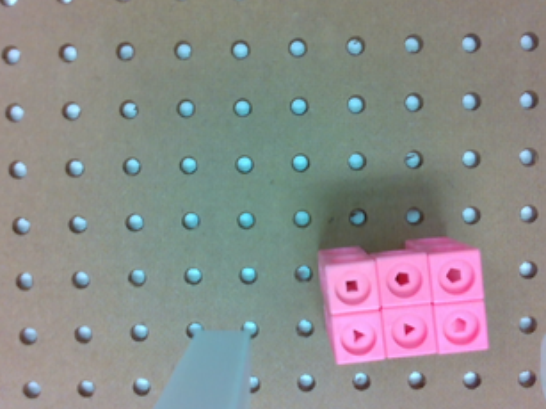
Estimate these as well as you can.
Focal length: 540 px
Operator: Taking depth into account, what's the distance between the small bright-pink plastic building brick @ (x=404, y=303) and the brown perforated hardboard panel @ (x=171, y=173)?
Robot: Close to 4.5 inches.
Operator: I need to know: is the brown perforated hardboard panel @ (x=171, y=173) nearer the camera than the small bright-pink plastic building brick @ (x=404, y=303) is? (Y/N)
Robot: N
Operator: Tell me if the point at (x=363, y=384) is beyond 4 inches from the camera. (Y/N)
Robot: Y
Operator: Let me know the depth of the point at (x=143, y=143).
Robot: It's 9.6 inches away.
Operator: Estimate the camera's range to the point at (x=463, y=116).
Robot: Estimated at 9.5 inches.
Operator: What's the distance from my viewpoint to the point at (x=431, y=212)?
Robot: The point at (x=431, y=212) sits about 9.6 inches away.
